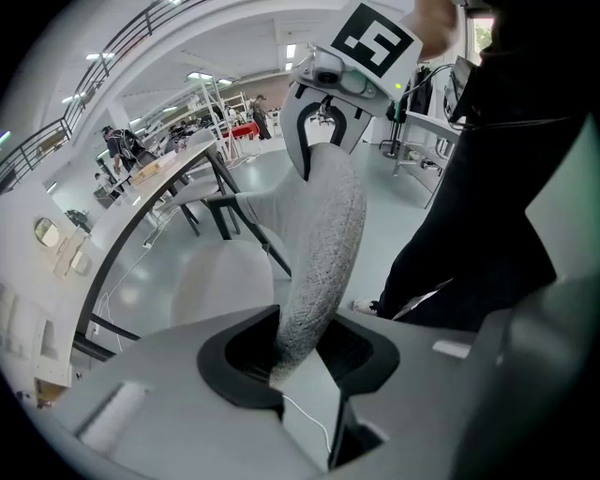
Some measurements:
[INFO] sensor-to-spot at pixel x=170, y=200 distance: 76 in
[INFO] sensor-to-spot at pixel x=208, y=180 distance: 39 in
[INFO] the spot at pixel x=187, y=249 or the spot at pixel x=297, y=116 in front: the spot at pixel x=297, y=116
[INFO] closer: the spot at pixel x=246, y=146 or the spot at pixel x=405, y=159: the spot at pixel x=405, y=159
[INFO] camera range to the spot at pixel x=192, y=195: 34 in
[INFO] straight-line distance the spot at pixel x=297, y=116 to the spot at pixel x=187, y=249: 58 in
